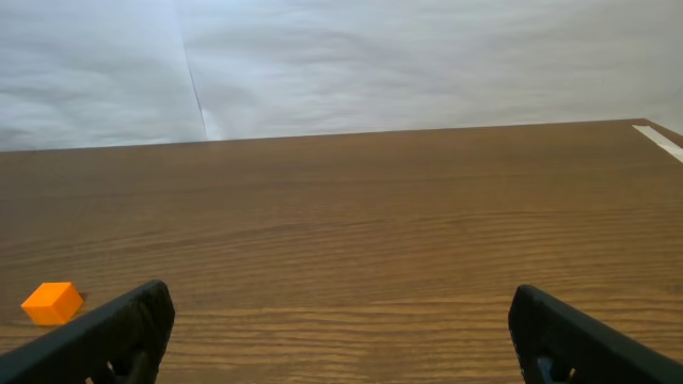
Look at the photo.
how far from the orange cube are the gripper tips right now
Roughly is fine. The fingertips are 13 inches from the orange cube.
